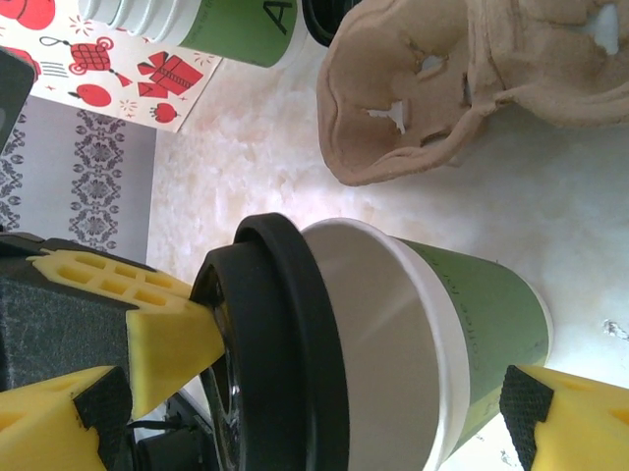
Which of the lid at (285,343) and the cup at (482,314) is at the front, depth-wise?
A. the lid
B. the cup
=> A
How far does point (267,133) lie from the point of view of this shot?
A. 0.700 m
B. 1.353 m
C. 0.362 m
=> C
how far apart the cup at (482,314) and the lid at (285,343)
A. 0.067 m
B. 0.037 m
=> A
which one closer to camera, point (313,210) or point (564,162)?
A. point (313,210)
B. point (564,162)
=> B
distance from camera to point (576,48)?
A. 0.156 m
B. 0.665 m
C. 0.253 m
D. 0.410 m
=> A
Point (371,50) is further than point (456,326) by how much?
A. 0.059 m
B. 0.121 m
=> B
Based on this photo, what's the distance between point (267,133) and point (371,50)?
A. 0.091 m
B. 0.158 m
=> B
